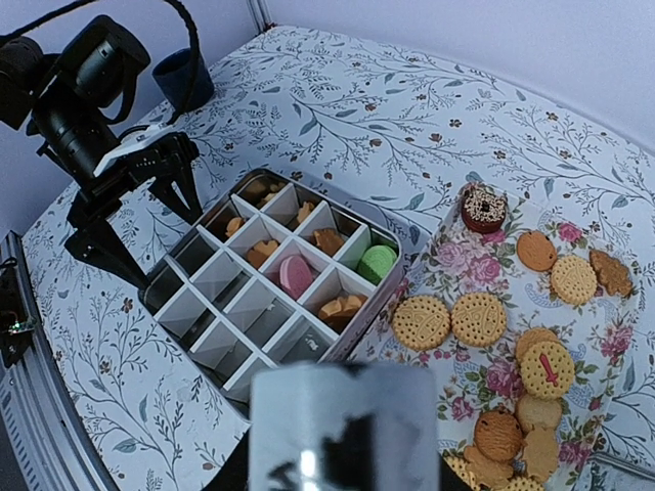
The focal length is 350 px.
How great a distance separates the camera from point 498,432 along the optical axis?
209 mm

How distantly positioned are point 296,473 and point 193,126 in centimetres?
55.2

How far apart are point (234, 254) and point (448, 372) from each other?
8.03 inches

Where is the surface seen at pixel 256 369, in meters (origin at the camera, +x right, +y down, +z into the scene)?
(-0.055, 0.096, 0.249)

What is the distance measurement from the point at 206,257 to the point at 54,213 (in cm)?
39.7

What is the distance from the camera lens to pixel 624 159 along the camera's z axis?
329 mm

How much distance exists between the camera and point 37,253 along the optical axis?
17.38 inches

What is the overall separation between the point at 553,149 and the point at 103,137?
0.486m

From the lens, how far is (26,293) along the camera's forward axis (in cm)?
39.3

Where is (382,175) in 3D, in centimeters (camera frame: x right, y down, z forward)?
(5.9, -7.5, 37.9)

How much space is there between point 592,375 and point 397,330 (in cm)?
18.0

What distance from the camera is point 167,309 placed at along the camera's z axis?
272mm

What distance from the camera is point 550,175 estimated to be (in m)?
0.338

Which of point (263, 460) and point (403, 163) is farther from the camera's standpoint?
point (403, 163)

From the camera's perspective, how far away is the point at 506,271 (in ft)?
0.951

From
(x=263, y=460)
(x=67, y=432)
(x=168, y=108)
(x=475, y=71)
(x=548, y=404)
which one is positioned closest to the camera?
(x=263, y=460)

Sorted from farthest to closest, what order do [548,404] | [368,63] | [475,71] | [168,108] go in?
[168,108] > [368,63] > [475,71] > [548,404]

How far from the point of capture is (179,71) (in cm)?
46.7

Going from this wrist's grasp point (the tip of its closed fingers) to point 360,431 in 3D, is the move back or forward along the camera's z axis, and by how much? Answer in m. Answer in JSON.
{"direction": "back", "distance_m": 0.034}

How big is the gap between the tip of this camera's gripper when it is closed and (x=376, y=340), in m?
0.192

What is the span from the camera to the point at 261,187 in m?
0.347

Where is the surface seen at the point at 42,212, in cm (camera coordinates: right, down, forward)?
(-58.6, -6.4, 54.5)

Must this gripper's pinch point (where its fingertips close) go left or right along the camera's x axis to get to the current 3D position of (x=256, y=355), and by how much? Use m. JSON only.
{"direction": "left", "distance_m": 0.055}

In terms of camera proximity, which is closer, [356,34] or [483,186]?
[483,186]

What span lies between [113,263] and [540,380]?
1.179ft

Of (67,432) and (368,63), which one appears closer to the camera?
(67,432)

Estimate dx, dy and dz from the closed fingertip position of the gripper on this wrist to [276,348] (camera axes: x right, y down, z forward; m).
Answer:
(-0.041, 0.027, 0.161)
